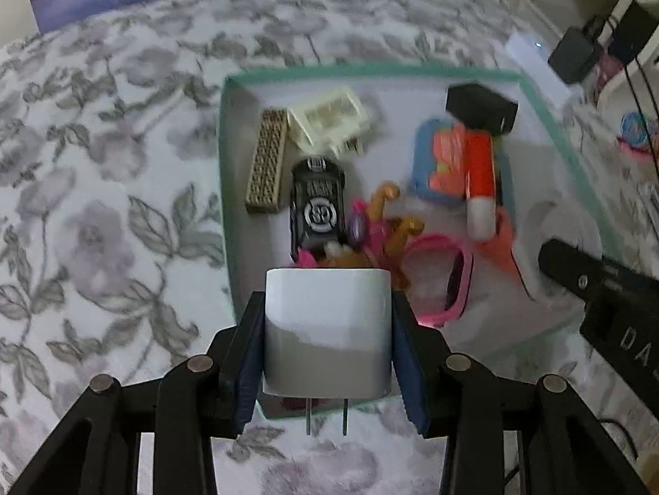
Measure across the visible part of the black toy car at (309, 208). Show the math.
Real size ~ 3.1 cm
Endpoints: (290, 208), (344, 208)
Apparent size = 344 - 290 = 54 px
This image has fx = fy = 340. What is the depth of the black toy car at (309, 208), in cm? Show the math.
Depth = focal length * real size / apparent size = 340 * 3.1 / 54 = 19.5 cm
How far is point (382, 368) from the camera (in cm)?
9.4
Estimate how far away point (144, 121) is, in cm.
24.3
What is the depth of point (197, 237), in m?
0.205
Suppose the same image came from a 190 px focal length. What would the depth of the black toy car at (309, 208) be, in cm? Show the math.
Depth = focal length * real size / apparent size = 190 * 3.1 / 54 = 10.9 cm
